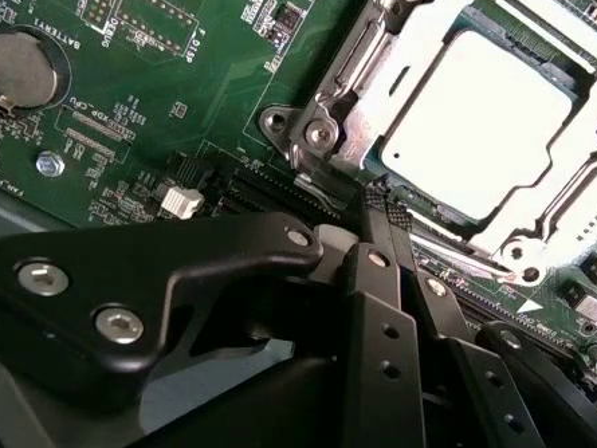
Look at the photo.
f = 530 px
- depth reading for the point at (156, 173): 16.5 centimeters
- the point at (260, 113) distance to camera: 15.3 centimeters
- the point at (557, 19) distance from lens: 13.6 centimeters
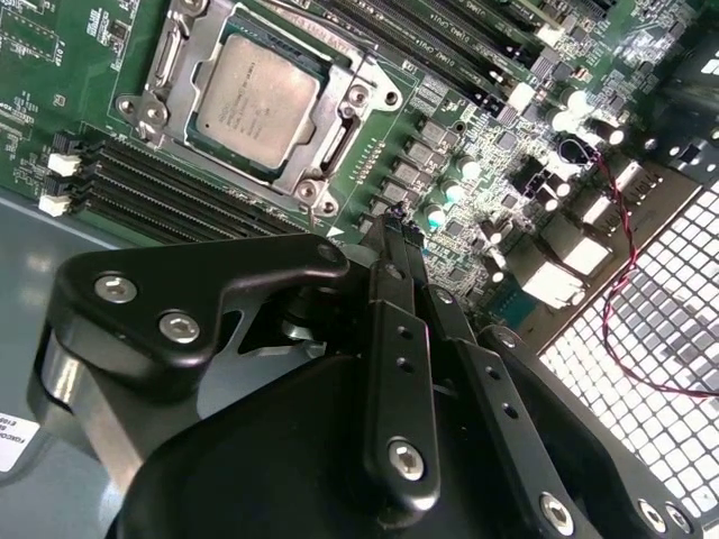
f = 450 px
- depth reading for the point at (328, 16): 16.7 centimeters
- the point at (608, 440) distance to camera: 9.1 centimeters
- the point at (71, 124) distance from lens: 18.7 centimeters
